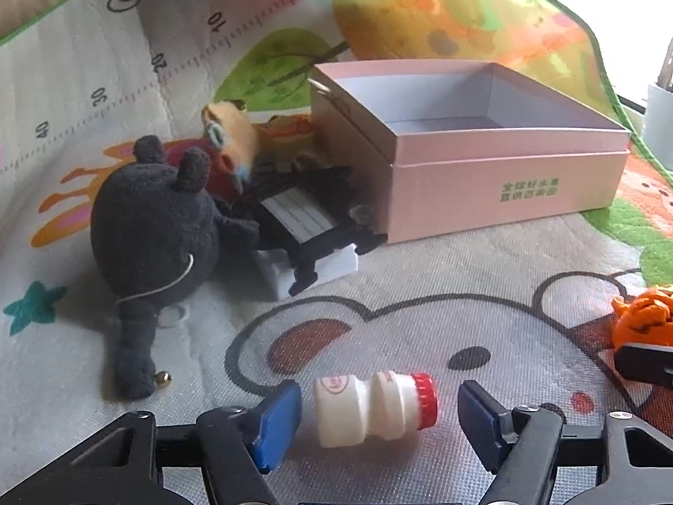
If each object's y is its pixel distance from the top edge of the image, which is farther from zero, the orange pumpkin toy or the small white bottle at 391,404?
the small white bottle

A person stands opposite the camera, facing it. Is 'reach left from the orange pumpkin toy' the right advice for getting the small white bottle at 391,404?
no

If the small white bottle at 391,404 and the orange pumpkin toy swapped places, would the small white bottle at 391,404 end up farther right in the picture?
yes

